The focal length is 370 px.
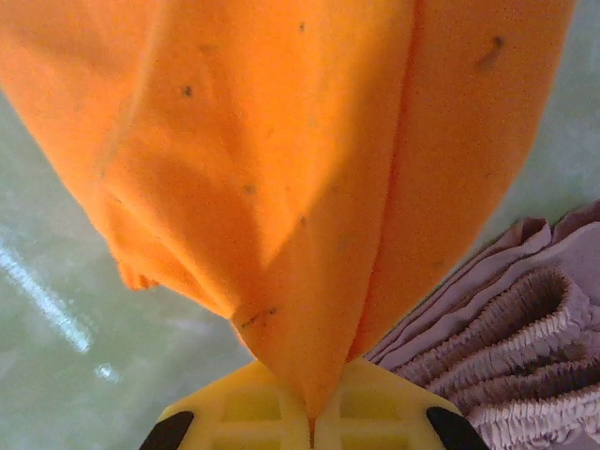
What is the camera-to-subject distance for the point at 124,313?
0.17 meters

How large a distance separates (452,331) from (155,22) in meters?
0.21

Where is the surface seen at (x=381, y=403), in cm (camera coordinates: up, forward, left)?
(-3.4, 7.0, -1.5)

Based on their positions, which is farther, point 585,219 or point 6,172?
point 585,219

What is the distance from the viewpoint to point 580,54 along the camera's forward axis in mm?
218

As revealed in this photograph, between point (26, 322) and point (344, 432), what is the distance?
0.544 ft

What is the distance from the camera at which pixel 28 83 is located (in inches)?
5.65

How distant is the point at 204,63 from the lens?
0.14 meters

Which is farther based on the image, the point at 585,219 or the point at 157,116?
the point at 585,219

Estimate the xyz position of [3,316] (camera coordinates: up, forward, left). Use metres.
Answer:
(-0.040, 0.158, 0.131)

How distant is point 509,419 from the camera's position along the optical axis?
0.609 feet

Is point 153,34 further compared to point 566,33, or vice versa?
point 566,33

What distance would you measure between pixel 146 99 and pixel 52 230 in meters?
0.07

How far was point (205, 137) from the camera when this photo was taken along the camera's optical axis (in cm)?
13.7

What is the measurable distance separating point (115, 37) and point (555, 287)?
0.846 ft

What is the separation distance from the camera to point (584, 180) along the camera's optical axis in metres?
0.23

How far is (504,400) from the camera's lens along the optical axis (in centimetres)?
19.3
